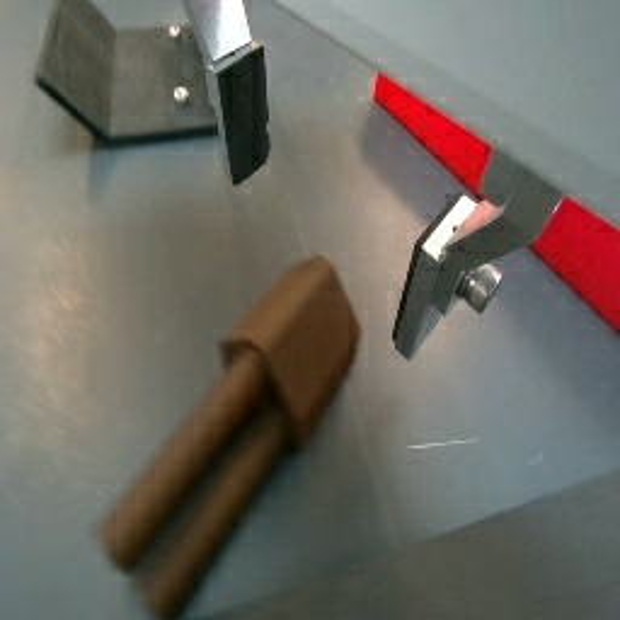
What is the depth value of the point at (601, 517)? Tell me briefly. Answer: About 12.1 centimetres.
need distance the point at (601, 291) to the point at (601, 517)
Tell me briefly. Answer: The distance is about 10.1 centimetres.
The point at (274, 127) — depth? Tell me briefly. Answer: Maybe 25.7 centimetres.
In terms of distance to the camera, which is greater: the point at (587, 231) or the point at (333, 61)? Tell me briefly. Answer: The point at (333, 61) is the more distant one.
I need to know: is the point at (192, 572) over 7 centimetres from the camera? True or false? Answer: True
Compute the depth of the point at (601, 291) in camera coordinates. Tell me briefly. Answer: I'd estimate 18.6 centimetres.
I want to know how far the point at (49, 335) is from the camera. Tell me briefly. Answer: Roughly 16.5 centimetres.
